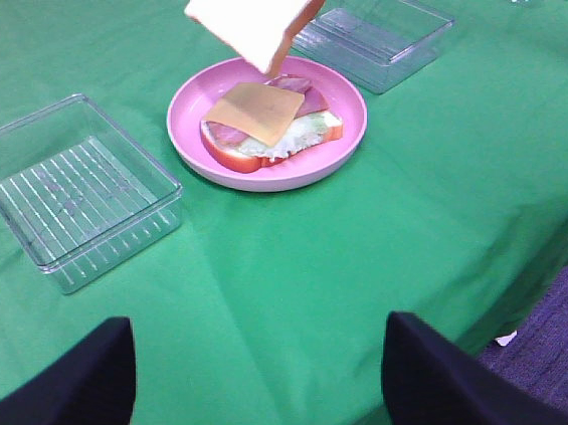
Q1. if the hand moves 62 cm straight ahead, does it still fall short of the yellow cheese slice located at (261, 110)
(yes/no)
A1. No.

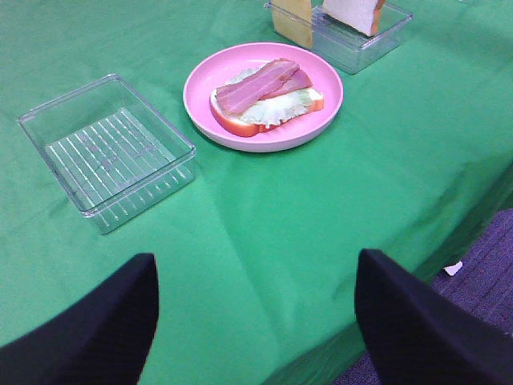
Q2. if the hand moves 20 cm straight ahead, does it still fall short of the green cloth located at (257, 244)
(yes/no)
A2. Yes.

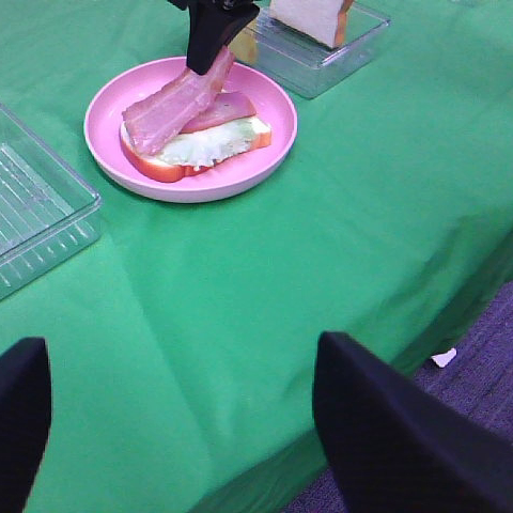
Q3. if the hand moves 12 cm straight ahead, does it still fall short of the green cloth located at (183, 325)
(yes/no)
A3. Yes.

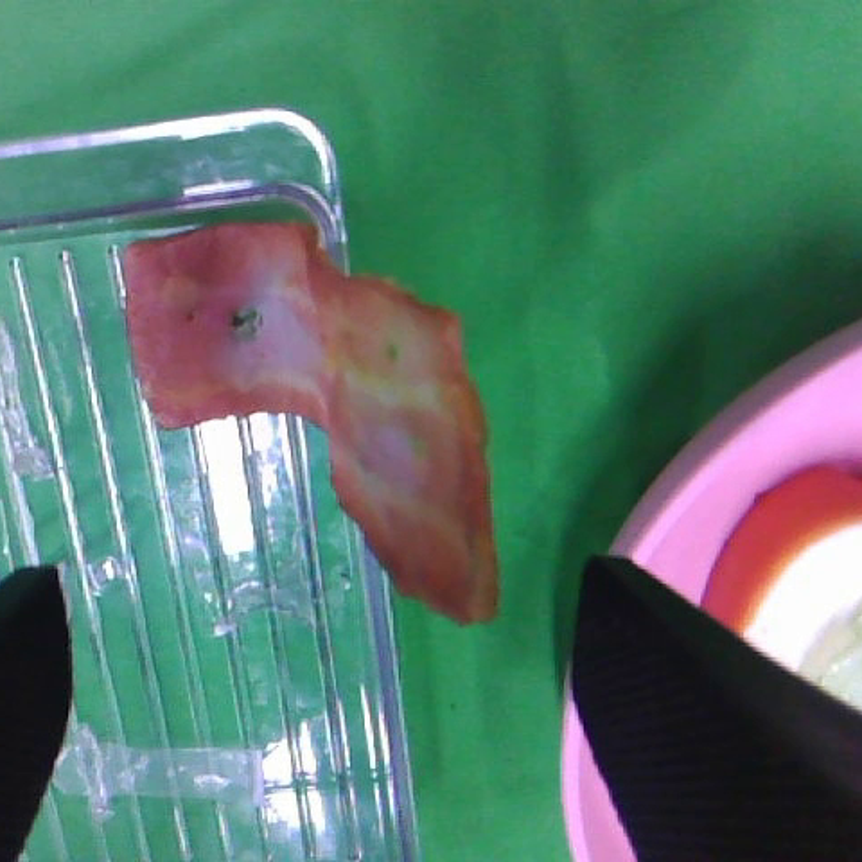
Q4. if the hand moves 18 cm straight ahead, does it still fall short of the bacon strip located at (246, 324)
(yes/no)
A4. No.

